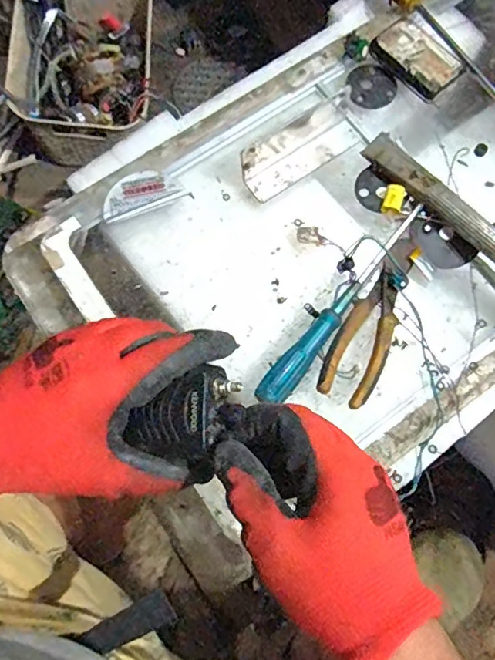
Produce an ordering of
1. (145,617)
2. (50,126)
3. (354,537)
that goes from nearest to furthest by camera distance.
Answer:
(354,537) < (145,617) < (50,126)

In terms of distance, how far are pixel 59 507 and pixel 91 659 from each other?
10.89 inches

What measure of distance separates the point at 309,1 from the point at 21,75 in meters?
0.478

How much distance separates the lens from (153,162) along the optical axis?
54.3 cm

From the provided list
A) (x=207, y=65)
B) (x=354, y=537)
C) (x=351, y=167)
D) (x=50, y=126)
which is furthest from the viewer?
(x=207, y=65)

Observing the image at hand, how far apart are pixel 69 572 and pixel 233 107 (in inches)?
19.30

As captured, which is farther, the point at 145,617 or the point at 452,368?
the point at 452,368

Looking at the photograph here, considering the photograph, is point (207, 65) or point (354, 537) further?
point (207, 65)

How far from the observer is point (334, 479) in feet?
0.807

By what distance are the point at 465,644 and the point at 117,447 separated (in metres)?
0.616

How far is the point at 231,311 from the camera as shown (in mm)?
493

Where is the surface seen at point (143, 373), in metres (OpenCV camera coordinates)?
(-0.056, 0.024, 0.283)

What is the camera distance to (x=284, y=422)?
0.274 meters

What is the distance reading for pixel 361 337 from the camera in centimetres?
47.7

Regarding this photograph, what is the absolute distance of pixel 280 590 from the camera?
23.9cm

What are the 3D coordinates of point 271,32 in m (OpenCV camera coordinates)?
(0.044, -0.523, 0.893)

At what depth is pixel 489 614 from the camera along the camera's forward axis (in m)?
0.657

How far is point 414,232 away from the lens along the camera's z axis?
19.73 inches

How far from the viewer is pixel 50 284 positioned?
0.512m

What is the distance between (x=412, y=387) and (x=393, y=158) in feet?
0.759

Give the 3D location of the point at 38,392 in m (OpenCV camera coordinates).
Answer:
(-0.111, 0.033, 0.276)

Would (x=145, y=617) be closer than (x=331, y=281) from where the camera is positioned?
Yes

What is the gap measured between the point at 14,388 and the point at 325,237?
330 millimetres
